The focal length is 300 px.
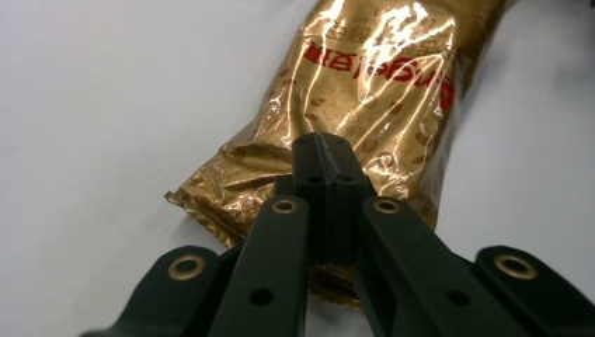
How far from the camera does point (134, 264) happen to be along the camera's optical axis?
0.107m

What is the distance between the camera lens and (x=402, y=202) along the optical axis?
0.074 m

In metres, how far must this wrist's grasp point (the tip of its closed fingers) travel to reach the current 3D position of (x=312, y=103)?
0.031

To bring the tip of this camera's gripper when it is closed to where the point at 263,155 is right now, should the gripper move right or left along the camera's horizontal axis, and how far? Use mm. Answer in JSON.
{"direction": "left", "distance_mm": 22}

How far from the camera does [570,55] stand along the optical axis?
187 mm

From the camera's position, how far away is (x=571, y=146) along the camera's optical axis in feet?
0.480

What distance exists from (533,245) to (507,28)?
157 millimetres

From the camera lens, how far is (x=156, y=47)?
174 mm

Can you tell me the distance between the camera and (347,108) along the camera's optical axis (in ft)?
0.370

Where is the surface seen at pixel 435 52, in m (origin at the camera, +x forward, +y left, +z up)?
(0.120, -0.056, 0.046)

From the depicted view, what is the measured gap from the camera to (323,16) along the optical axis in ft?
0.427

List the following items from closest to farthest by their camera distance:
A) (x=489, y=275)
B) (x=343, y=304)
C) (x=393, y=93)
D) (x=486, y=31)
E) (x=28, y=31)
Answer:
(x=489, y=275) → (x=343, y=304) → (x=393, y=93) → (x=486, y=31) → (x=28, y=31)

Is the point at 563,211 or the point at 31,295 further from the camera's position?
the point at 563,211

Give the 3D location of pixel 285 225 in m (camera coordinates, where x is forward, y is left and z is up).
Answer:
(0.066, 0.002, -0.013)

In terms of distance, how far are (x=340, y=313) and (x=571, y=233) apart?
4.04 inches

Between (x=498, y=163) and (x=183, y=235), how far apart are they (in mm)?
141

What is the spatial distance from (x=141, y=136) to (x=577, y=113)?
221 millimetres

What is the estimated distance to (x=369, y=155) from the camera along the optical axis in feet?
0.341

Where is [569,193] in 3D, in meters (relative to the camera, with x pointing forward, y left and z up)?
(0.132, -0.119, -0.011)

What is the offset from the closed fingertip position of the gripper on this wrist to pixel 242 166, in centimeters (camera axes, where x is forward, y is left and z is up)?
(-1.0, 2.9, 0.7)

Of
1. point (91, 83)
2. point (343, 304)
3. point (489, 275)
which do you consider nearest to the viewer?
point (489, 275)

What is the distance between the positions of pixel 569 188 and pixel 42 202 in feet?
0.724

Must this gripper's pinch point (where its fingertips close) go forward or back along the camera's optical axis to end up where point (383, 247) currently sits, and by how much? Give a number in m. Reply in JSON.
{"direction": "back", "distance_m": 0.051}

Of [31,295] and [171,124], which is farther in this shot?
[171,124]

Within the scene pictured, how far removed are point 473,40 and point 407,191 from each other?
0.257 feet

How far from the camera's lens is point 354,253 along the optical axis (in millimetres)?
79

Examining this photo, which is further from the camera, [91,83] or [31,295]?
[91,83]
